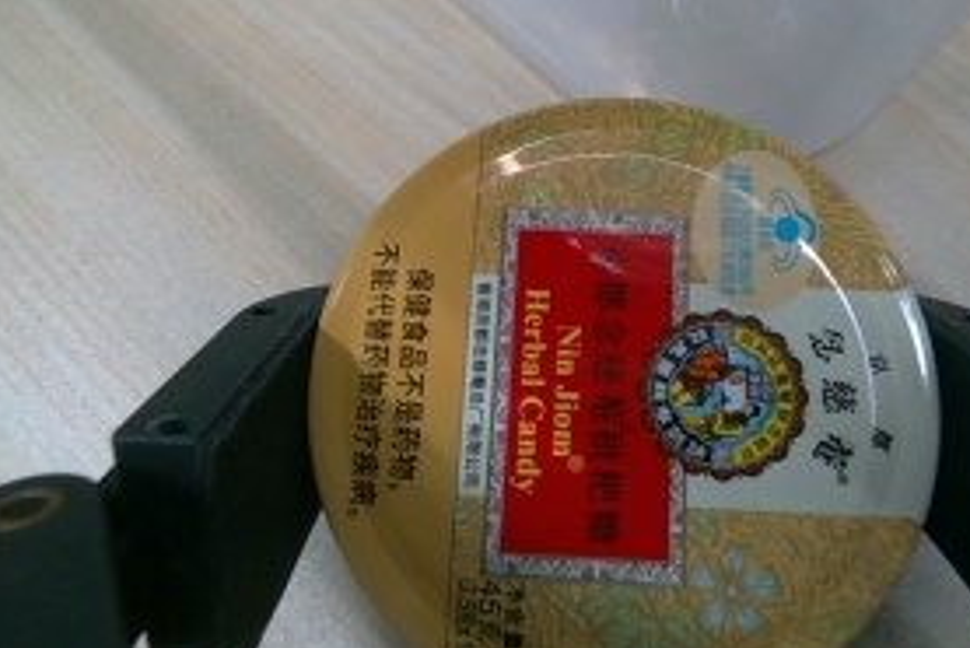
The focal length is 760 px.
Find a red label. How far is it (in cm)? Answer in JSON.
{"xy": [586, 478], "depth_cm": 7.1}
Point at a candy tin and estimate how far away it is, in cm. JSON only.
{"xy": [628, 411], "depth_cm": 7.3}
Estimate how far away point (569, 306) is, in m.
0.075
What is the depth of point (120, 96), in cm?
12.2
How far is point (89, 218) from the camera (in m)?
0.117
